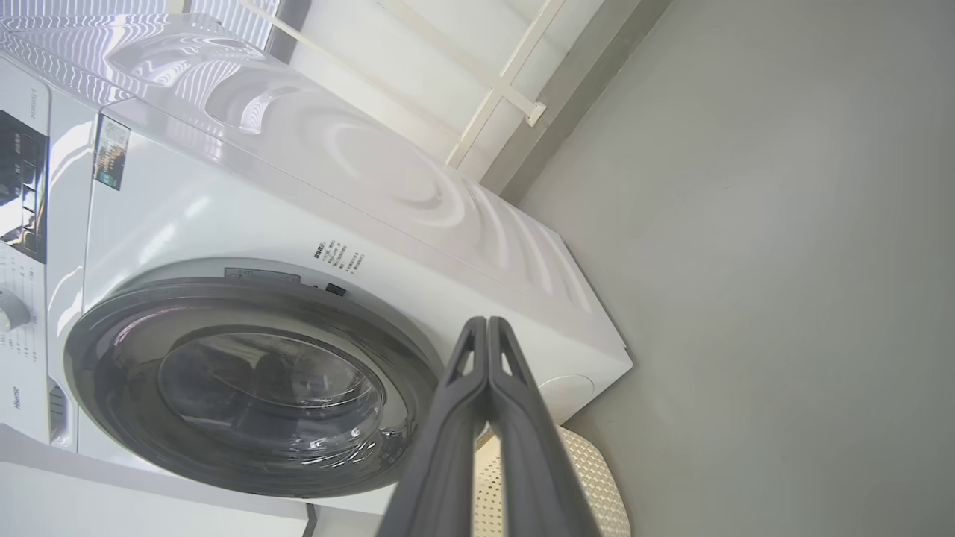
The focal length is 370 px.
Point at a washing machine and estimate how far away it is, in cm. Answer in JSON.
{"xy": [254, 258], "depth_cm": 41.2}
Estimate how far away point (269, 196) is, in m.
0.375
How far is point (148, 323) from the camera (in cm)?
40.7
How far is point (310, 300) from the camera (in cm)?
40.4
